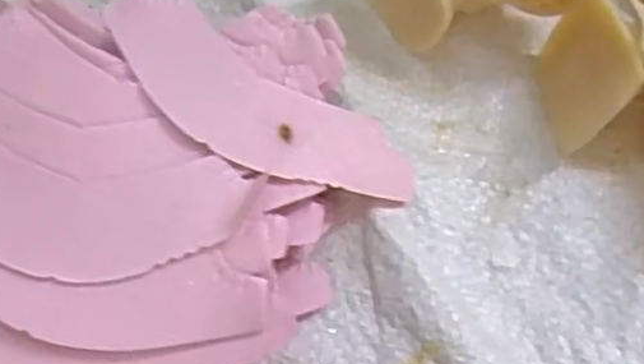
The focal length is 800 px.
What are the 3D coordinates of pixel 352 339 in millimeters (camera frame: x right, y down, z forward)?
(9, 48, 245)

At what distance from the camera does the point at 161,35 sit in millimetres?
260

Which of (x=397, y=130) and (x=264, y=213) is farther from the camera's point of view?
(x=397, y=130)

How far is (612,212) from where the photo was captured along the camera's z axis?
265mm

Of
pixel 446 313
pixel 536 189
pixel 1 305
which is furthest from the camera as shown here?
pixel 536 189

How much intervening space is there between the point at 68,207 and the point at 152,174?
1.05 inches

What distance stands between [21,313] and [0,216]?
0.103ft

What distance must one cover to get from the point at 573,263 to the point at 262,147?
4.13 inches

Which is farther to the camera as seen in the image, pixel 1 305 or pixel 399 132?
pixel 399 132

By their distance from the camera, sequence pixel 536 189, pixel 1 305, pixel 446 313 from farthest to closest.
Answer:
pixel 536 189 > pixel 446 313 > pixel 1 305

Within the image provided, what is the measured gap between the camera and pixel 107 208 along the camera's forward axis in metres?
0.232

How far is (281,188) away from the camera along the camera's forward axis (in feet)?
0.786

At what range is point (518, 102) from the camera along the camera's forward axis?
28.4 cm

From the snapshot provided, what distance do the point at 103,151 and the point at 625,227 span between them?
0.545ft

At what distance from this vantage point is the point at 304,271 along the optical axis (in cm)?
25.0

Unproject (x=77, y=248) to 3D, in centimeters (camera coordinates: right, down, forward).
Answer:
(-7.0, 1.9, 22.7)

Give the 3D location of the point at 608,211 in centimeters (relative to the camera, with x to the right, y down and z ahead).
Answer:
(9.2, 0.9, 26.5)

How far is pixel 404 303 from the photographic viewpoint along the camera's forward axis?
0.806ft

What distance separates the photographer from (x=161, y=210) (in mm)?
230

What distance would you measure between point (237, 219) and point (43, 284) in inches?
2.27

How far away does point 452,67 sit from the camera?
0.963 ft

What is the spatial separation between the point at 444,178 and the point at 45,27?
0.138 m

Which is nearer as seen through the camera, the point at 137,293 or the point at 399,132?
the point at 137,293
